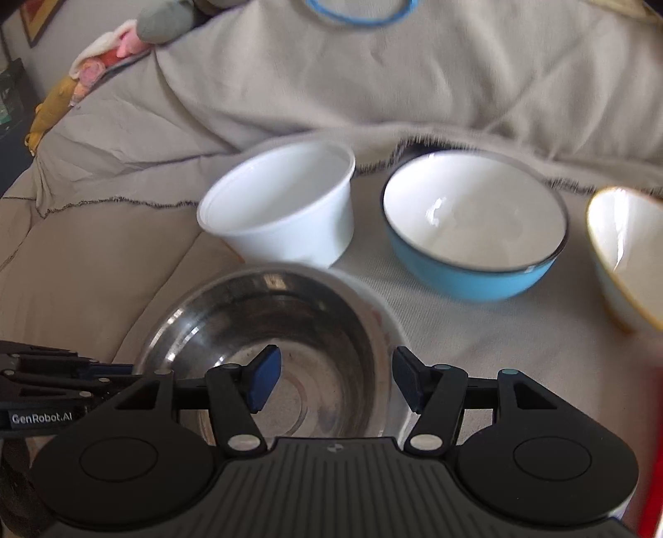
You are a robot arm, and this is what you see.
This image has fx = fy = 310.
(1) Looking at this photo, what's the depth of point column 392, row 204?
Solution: 218 mm
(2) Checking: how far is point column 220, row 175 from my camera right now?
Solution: 452 mm
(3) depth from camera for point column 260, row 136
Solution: 453 mm
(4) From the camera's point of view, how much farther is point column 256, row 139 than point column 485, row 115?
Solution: 123 mm
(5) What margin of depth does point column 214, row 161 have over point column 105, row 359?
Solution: 196 mm
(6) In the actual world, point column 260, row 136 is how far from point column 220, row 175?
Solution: 90 mm
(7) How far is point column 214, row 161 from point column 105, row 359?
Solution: 364 mm
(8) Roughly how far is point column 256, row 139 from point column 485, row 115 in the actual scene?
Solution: 353 mm
